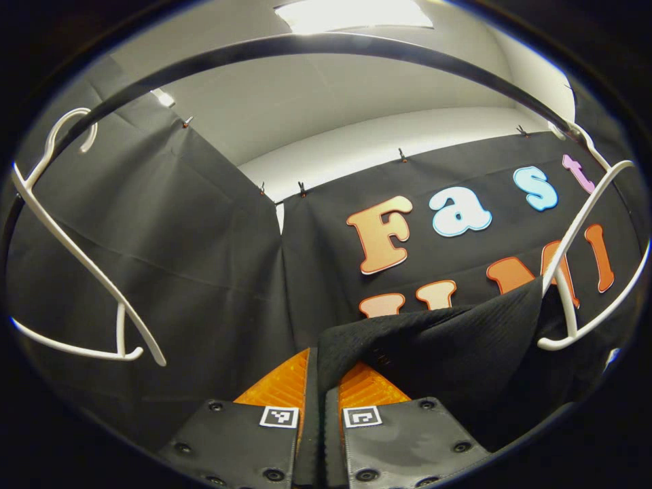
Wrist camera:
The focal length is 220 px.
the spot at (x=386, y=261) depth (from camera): 77cm
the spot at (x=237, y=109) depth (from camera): 118cm
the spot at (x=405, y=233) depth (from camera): 78cm
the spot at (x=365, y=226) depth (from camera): 88cm
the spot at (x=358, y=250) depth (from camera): 85cm
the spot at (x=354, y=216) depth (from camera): 92cm
